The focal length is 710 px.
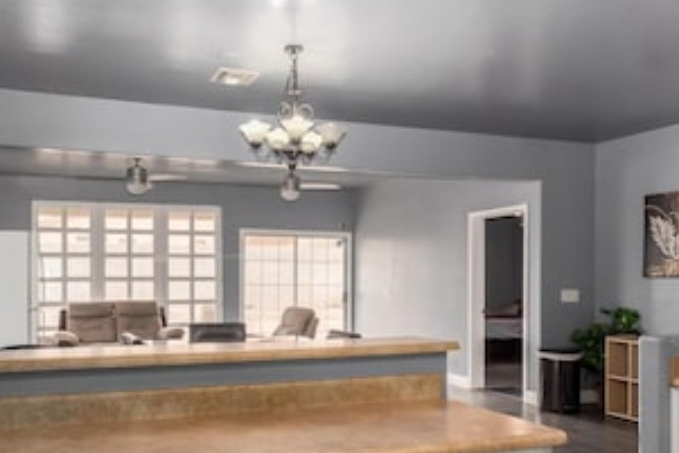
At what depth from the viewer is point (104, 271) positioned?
28.8 ft

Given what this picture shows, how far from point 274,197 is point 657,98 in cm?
546

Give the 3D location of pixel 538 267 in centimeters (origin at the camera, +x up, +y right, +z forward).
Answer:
(-40, 186, 686)

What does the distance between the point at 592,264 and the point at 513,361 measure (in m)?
3.36

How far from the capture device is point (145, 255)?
898 centimetres

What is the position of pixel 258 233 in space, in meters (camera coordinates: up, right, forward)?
(-0.11, -1.12, 9.67)

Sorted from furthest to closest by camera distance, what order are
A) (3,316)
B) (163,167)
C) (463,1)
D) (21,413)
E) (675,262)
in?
(163,167) → (675,262) → (3,316) → (463,1) → (21,413)

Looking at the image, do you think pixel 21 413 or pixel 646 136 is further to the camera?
pixel 646 136

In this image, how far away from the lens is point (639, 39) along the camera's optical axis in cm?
398

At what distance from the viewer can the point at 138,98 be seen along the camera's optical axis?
17.0ft

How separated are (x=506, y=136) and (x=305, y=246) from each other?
13.4ft

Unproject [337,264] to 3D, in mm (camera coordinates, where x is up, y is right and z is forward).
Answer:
(-581, -51, 10414)

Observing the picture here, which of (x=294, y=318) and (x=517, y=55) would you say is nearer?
(x=517, y=55)

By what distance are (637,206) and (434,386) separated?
4.94m

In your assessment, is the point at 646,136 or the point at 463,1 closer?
the point at 463,1

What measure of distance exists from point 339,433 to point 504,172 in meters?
5.27

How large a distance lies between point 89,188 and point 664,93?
643 centimetres

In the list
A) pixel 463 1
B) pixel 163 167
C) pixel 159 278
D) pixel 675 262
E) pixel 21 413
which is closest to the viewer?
pixel 21 413

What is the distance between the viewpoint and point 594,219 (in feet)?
23.4

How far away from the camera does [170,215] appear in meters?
9.15

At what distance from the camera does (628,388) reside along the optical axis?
6.17 meters

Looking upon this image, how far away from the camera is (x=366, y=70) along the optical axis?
451 cm

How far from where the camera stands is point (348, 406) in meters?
2.18
